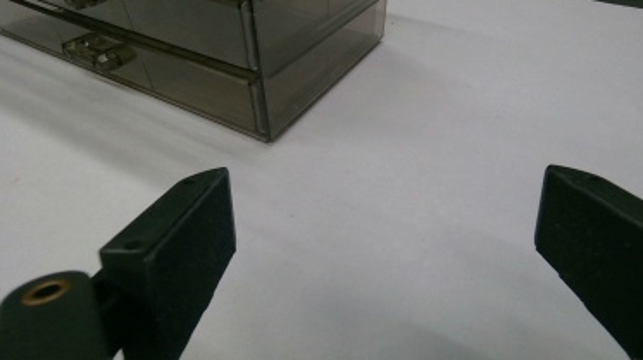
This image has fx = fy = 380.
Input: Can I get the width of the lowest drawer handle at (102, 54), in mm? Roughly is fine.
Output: 17mm.
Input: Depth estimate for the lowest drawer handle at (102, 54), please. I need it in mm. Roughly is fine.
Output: 198mm.
